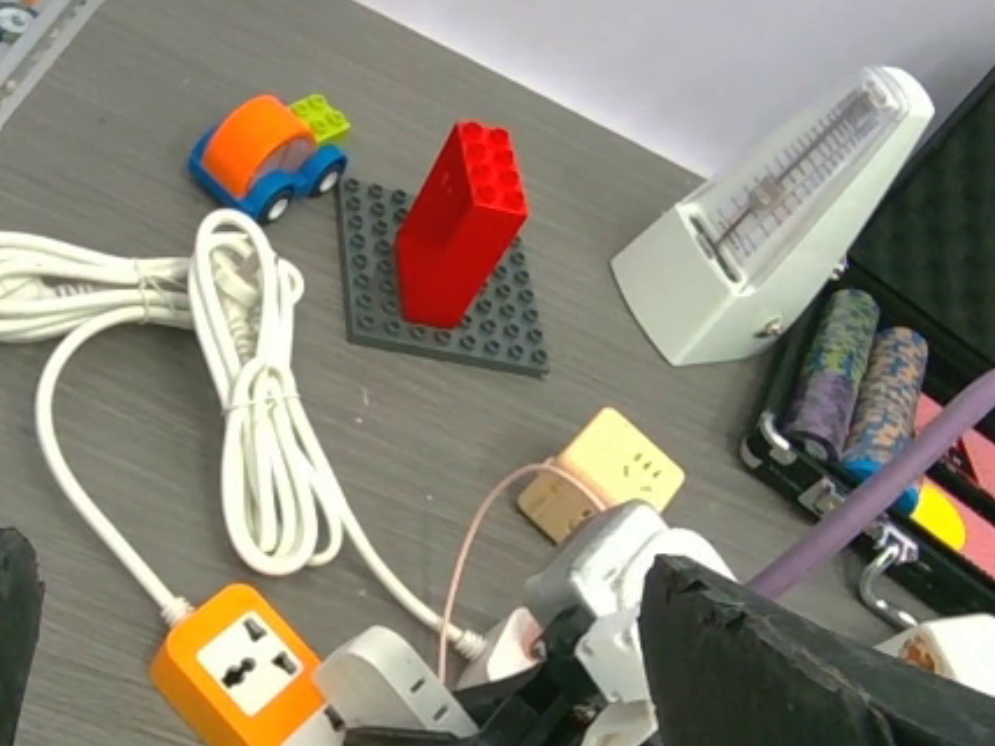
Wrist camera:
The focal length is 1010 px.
Printing this photo line by line beginning at the top, would the orange power strip start printing later than the plug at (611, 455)?
Yes
With a horizontal ruler's zero at the left edge of the photo, which has the smaller reading, the orange power strip or the plug?
The orange power strip
Would it be wrong to say the gripper is to the right of the plug in the wrist camera image?
Yes
Imagine wiping the image blank with a sideways stroke beginning at the right border. Does the orange power strip vanish ahead of the centre point?
No
Scanning upward from the bottom edge of the image, which of the plug or the orange power strip do you hit last?
The plug
